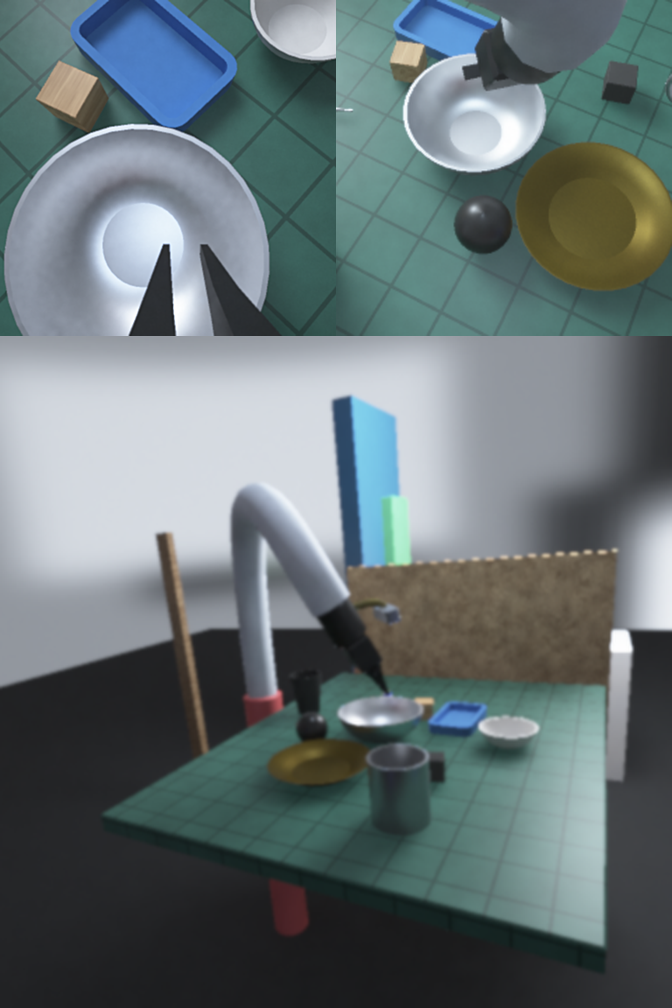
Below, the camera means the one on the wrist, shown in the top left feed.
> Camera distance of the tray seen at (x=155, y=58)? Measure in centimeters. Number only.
24.3
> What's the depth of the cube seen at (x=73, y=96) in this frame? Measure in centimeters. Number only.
20.3
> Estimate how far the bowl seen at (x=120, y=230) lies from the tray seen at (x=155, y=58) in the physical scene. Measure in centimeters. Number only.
15.1
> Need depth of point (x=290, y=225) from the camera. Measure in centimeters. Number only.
21.6
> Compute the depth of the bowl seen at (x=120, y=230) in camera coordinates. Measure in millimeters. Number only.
214
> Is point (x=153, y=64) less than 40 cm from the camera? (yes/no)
yes
